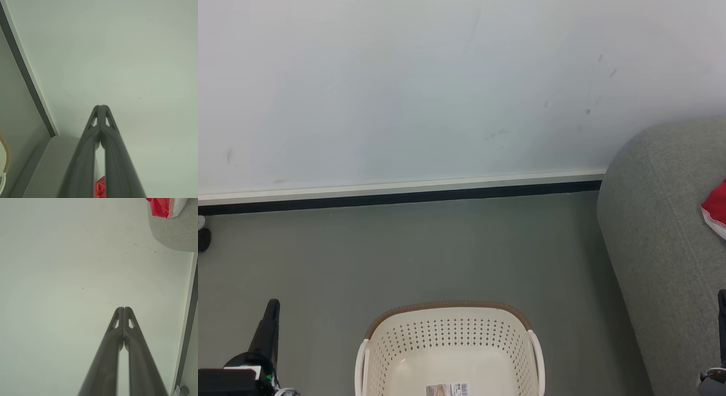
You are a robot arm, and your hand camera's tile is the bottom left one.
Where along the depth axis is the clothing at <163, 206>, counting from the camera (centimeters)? 21.2 cm
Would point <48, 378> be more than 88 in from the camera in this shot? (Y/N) N
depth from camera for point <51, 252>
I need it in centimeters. 62.0 cm
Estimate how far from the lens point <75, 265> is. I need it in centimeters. 62.9 cm
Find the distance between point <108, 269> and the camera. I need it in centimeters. 61.5 cm
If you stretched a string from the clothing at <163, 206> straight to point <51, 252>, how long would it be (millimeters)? 507 mm
